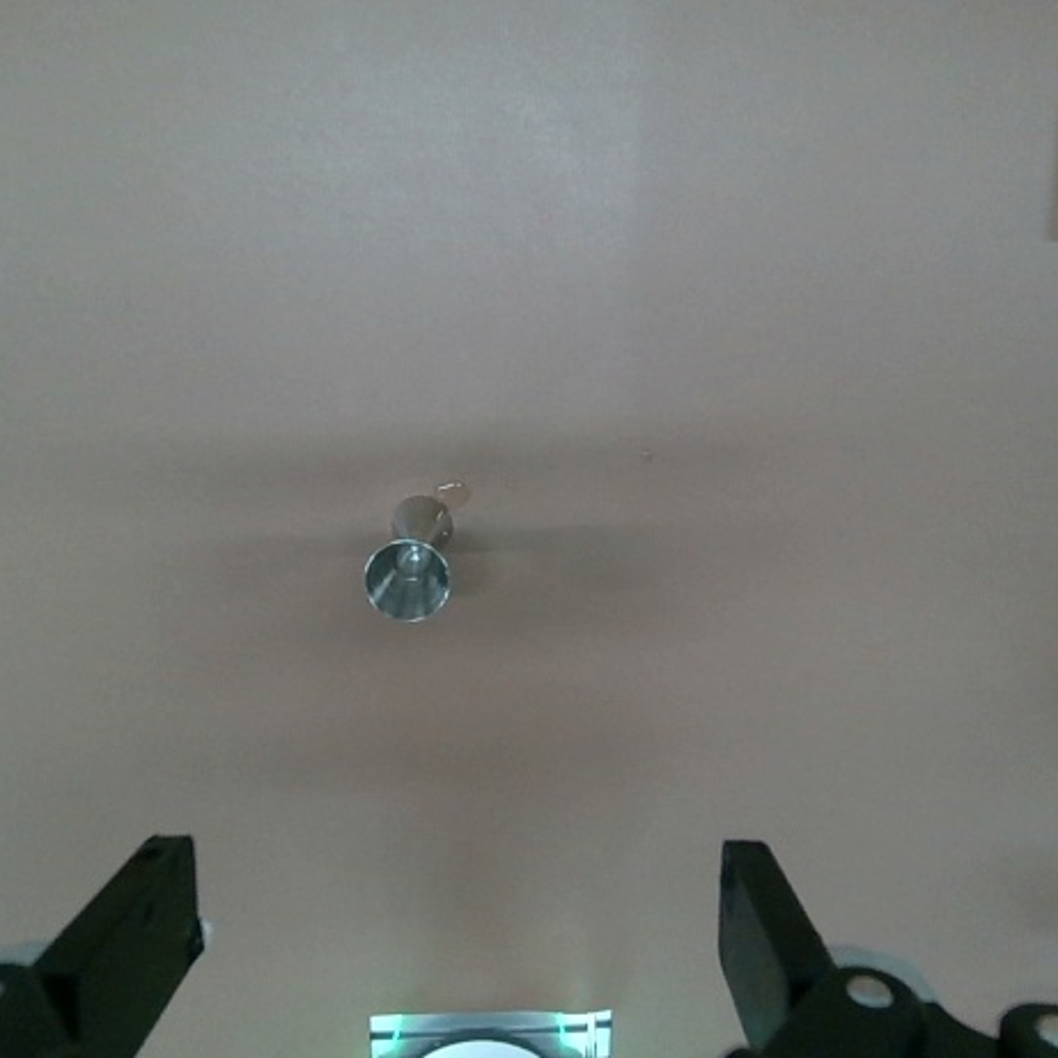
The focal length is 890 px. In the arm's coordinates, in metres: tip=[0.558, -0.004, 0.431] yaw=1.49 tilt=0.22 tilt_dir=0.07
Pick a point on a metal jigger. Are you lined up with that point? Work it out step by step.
Metal jigger: pixel (407, 577)
Spot straight below the gripper: (480, 413)
Error right in the image ≈ -0.042 m
Error up in the image ≈ -0.072 m
Image right, in the arm's axes = (cos(yaw), sin(yaw)) = (cos(1.49), sin(1.49)) = (0.081, 0.997)
Image up, in the arm's axes = (-sin(yaw), cos(yaw)) = (-0.997, 0.081)
Move = error right × image right + error up × image up = -0.042 × (0.081, 0.997) + (-0.072) × (-0.997, 0.081) = (0.068, -0.048) m
Goal = tip + move = (0.558, -0.004) + (0.068, -0.048) = (0.626, -0.052) m
Length of the move = √(0.068² + (-0.048)²) = 0.083 m
Lined up (within 0.02 m)? 0.083 ≥ 0.02, so no
